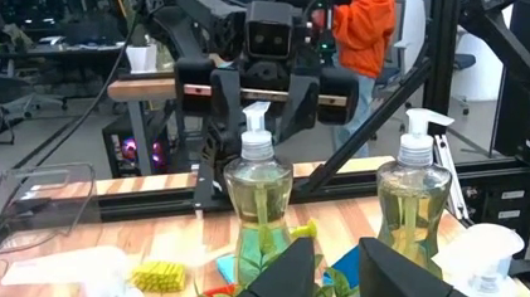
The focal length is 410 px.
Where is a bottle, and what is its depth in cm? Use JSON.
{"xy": [414, 181], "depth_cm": 34.1}
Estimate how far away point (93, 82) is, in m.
3.970
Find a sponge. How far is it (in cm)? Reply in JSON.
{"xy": [156, 277], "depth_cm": 52.2}
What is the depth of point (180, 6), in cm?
60.5
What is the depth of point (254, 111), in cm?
35.7
